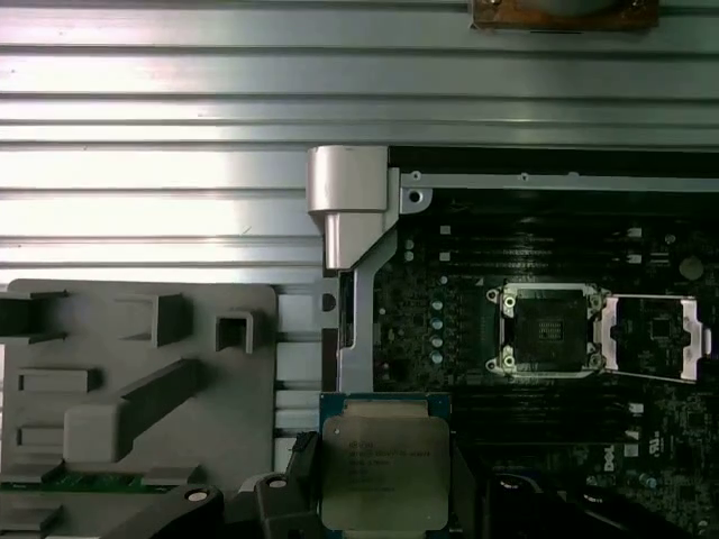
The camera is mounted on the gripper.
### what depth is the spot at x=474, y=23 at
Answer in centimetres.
Approximately 36.6 centimetres

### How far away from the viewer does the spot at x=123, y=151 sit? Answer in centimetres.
Approximately 36.8 centimetres

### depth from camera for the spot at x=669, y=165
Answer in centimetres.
Approximately 20.3 centimetres

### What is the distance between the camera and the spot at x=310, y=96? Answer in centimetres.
Approximately 37.1 centimetres

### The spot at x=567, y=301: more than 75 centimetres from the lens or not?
No

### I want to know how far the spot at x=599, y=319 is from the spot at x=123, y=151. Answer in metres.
Approximately 0.410 metres

